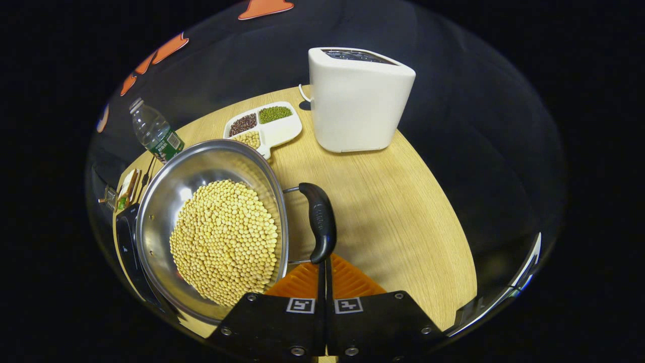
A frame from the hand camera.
the pot seen at <201, 171> ↔ the toaster seen at <358, 101> distance - 10 inches.
the spot at pixel <319, 259> to the spot at pixel <376, 102> straight line - 7 inches.
the pot seen at <201, 171> camera range - 8 inches.
depth order the spot at pixel <376, 102> vs the spot at pixel <319, 259> - farther - The spot at pixel <376, 102>.
farther target (the spot at pixel <397, 234>, the spot at pixel <264, 96>) - The spot at pixel <264, 96>.
the toaster seen at <358, 101> camera range - 6 inches.
the spot at pixel <320, 258> depth estimate - 4 inches.
